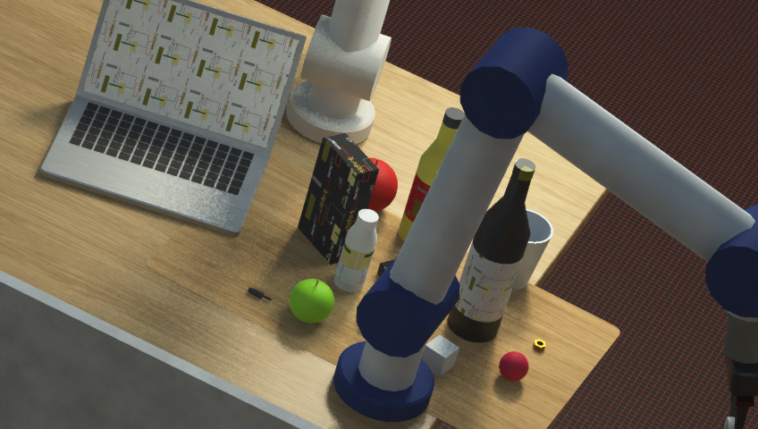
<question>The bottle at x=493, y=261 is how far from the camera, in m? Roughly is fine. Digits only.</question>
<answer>4.8</answer>
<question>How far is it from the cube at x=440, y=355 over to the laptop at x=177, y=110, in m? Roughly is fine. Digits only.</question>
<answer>0.6</answer>
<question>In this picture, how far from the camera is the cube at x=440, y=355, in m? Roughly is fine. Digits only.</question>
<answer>4.8</answer>
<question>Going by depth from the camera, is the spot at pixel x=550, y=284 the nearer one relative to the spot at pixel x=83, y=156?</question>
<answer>nope</answer>
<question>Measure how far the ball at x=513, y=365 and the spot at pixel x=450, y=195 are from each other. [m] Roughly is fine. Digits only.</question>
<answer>0.4</answer>
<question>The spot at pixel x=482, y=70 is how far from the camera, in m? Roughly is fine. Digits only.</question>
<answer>4.3</answer>
